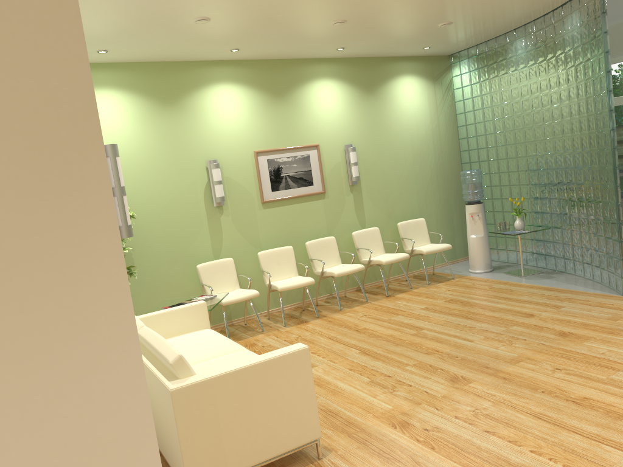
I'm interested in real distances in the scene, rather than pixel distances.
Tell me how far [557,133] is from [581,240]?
1403 millimetres

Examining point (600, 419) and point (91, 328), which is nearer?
point (91, 328)

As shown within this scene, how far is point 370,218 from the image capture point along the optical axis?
802 centimetres

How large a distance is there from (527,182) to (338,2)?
407cm

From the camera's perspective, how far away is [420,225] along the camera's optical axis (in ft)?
26.9

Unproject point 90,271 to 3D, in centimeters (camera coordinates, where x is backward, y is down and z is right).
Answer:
(-230, 16, -94)

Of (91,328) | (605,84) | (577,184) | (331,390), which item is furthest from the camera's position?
(577,184)

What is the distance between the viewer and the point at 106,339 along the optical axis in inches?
92.0

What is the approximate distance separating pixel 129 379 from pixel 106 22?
3616mm

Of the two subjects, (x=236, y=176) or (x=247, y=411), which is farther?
(x=236, y=176)

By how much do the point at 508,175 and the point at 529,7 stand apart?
8.14ft

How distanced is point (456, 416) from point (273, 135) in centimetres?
458

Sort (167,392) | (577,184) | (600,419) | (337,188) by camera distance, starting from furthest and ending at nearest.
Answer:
(337,188) > (577,184) > (600,419) > (167,392)

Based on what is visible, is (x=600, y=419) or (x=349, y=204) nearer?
(x=600, y=419)

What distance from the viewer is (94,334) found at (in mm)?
2312

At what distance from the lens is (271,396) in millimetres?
3207

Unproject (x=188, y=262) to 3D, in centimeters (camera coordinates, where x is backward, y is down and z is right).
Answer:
(-669, 36, -152)

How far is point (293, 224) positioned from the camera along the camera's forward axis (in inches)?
291

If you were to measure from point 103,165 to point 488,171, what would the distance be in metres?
7.11

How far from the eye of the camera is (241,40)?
19.7 feet

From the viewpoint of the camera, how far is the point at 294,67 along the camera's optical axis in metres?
7.33

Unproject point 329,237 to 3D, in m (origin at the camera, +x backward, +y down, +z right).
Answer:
(-7.52, 0.06, 0.25)

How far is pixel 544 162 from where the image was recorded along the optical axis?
23.9ft
